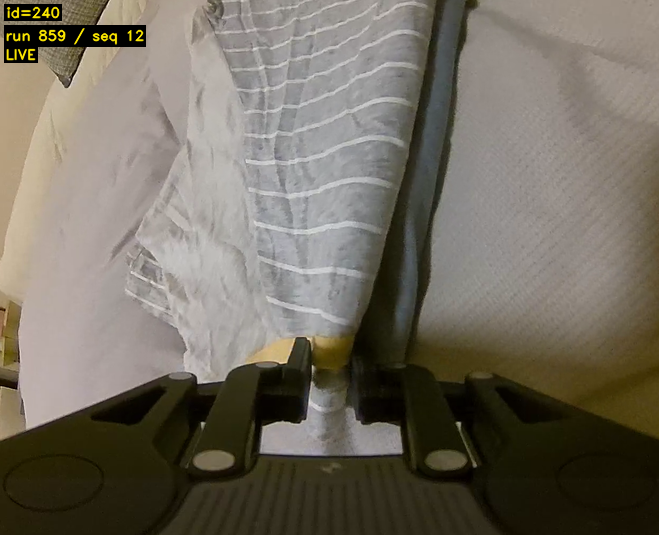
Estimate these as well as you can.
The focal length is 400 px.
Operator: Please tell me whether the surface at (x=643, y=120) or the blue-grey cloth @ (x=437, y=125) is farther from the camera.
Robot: The blue-grey cloth @ (x=437, y=125) is deeper.
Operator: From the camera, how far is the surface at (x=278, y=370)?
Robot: It's about 0.107 meters away.
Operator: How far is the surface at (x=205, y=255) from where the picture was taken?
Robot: The camera is 0.249 meters from the surface at (x=205, y=255).
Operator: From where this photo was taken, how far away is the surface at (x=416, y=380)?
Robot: 0.097 meters or so.
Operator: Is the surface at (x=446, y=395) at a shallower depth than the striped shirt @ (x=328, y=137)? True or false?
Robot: True.
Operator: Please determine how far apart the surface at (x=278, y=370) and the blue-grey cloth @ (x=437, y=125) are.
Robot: approx 0.114 meters
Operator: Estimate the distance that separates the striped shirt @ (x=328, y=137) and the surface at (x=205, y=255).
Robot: Somewhere around 0.119 meters.
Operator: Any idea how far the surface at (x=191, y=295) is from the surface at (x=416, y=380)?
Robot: Somewhere around 0.189 meters.
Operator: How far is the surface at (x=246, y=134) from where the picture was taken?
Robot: 0.249 meters or so.
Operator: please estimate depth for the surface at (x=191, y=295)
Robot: 0.249 meters.
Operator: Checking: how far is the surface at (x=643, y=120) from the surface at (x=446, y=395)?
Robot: Roughly 0.112 meters.
